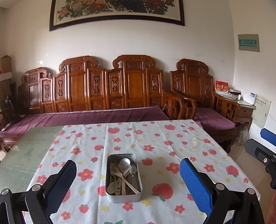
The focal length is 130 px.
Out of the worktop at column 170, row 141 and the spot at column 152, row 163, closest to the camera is the spot at column 152, row 163.
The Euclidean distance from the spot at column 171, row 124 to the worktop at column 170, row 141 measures 22.1 cm.
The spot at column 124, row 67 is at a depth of 147.7 cm.
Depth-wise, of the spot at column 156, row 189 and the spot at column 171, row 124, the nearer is the spot at column 156, row 189.
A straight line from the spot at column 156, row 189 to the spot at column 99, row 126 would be 59.3 cm long.
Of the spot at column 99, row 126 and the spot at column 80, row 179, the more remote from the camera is the spot at column 99, row 126.
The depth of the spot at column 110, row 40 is 138.7 cm.
